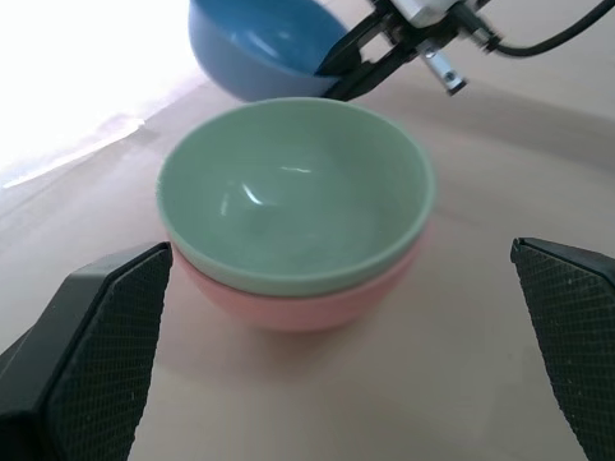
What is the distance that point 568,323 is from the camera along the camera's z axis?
3.32 inches

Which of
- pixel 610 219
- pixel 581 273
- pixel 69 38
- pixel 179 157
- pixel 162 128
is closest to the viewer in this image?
pixel 581 273

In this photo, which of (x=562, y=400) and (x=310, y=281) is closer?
(x=562, y=400)

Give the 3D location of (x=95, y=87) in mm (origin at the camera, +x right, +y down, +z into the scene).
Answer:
(-195, -132, 452)

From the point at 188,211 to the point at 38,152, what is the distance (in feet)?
0.693

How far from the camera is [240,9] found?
36.9cm

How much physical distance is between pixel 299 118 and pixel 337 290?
0.375ft

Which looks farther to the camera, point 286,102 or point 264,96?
point 264,96

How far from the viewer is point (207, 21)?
30.5 centimetres

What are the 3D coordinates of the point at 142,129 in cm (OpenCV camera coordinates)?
(-13.3, -8.1, 39.8)

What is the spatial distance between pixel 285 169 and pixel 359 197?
1.77 inches

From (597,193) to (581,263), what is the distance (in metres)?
0.283

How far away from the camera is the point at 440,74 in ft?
0.971

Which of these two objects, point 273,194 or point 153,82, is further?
point 153,82

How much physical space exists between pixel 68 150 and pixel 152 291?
1.118 feet

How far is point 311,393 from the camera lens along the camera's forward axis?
0.232 meters

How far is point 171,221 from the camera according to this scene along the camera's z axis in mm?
216

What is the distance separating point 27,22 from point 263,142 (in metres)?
0.470

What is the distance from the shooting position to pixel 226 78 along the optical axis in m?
0.325

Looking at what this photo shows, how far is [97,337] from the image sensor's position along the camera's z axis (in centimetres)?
6.8

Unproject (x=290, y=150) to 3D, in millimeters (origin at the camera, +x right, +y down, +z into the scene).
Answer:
(-10, -45, 282)

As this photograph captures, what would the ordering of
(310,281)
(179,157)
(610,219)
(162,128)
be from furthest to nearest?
(162,128), (610,219), (179,157), (310,281)

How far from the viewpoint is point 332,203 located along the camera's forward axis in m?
0.288
